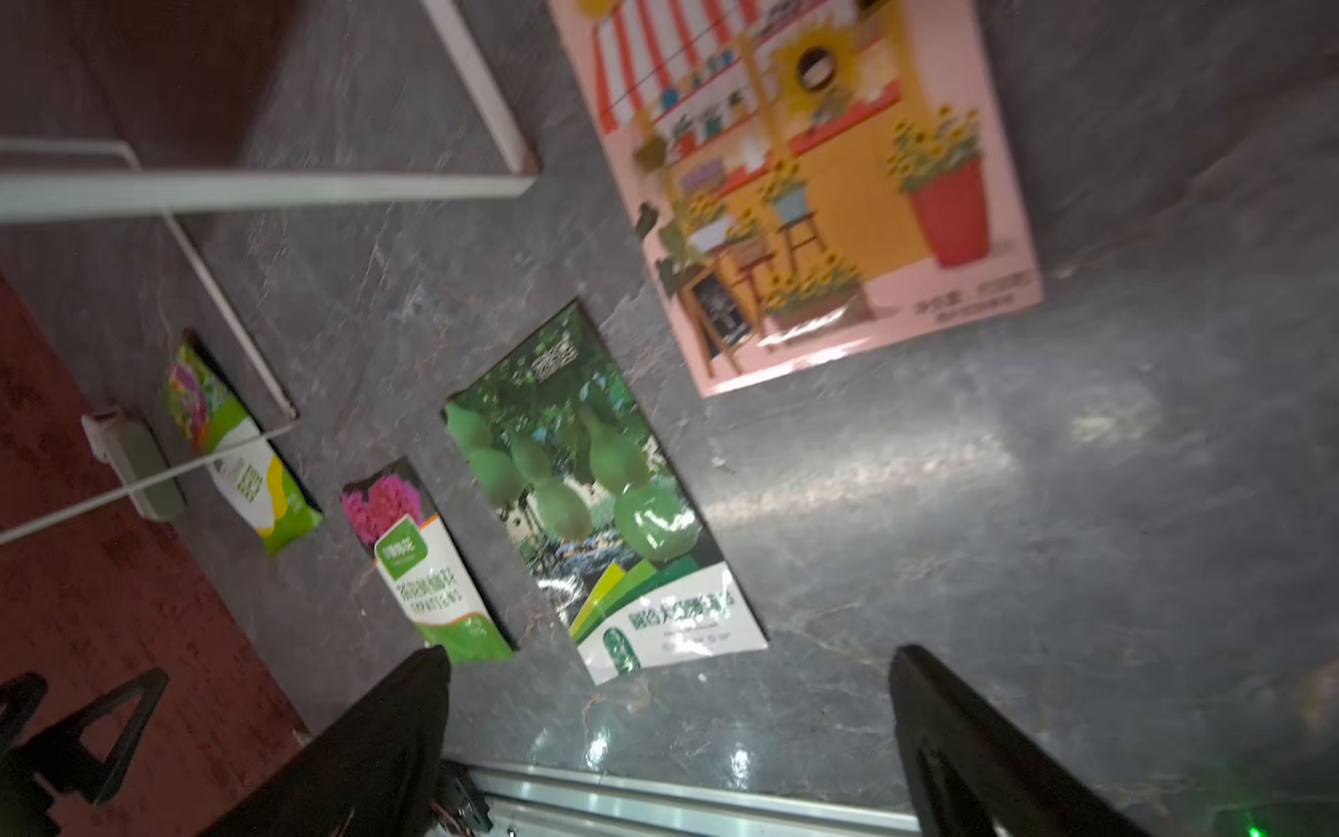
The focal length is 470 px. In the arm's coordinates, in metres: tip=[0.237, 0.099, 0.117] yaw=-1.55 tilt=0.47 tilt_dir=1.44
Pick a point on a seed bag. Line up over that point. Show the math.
Seed bag: pixel (397, 524)
Going straight down, the gripper lands at: (789, 444)
Gap right in the image: about -0.255 m
Gap up in the image: about -0.112 m
Image right, in the arm's axes = (cos(yaw), sin(yaw)) = (cos(-1.55), sin(-1.55)) = (0.021, -1.000)
Image up, in the arm's axes = (-sin(yaw), cos(yaw)) = (1.000, 0.021)
Move = gap right * image right + gap up * image up = -0.255 * (0.021, -1.000) + (-0.112) * (1.000, 0.021) = (-0.117, 0.253) m
Goal = tip + move = (0.237, 0.099) + (-0.117, 0.253) = (0.120, 0.352) m
Length of the move = sqrt((-0.117)^2 + 0.253^2) = 0.279 m
Already lined up (within 0.02 m)? 0.279 >= 0.02, so no
